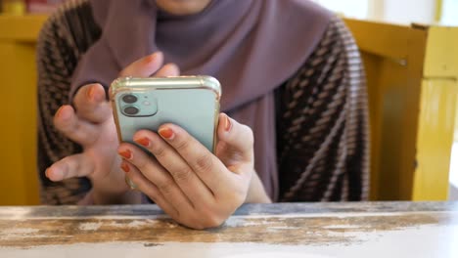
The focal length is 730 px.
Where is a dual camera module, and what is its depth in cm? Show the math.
Pixel: (138, 105)
Endpoints: (120, 103), (157, 107)
Apparent size = sqrt((157 - 120)^2 + (107 - 103)^2) = 37 px
Actual size ≈ 2.7 cm
Depth = focal length * actual size / apparent size = 730 * 2.7 / 37 = 53.3 cm
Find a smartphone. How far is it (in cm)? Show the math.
Pixel: (166, 106)
Endpoints: (112, 103), (218, 108)
Apparent size = sqrt((218 - 112)^2 + (108 - 103)^2) = 106 px
Actual size ≈ 7.9 cm
Depth = focal length * actual size / apparent size = 730 * 7.9 / 106 = 54.4 cm
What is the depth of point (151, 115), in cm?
54.7
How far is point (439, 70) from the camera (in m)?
0.775
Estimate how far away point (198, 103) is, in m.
0.536
